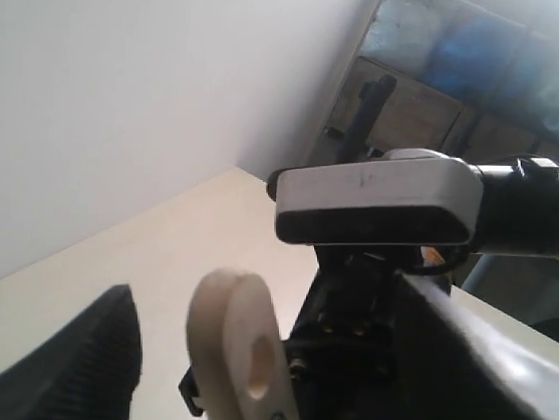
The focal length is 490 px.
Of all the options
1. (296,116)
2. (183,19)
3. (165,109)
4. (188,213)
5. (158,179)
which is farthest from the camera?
(296,116)

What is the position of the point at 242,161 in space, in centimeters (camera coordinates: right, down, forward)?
(-7.8, -10.2, 102.4)

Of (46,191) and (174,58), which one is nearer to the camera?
(46,191)

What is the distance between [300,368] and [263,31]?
25.68 inches

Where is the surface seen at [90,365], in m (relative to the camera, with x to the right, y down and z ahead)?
(-0.032, 0.026, 0.084)

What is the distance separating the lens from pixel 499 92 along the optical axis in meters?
2.139

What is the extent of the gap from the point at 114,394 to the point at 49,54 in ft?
1.216

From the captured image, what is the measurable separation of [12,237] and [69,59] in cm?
19.5

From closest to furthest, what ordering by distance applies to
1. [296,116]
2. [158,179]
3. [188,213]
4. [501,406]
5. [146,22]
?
[501,406], [146,22], [158,179], [188,213], [296,116]

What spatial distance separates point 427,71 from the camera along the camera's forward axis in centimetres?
222.6

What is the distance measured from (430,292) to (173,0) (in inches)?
18.78

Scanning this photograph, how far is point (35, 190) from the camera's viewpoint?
1.572ft

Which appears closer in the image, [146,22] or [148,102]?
[146,22]

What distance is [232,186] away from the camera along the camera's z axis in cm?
95.6

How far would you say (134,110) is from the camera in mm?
551

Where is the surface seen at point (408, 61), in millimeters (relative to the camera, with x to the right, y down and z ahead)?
(587, -673, 2243)

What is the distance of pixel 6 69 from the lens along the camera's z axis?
36.2cm

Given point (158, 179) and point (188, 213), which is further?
point (188, 213)

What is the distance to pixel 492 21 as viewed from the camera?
207.3 centimetres

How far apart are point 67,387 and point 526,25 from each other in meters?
2.349

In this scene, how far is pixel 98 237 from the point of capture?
64.7cm

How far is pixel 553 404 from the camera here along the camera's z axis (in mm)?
69

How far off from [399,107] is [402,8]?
1.423 ft
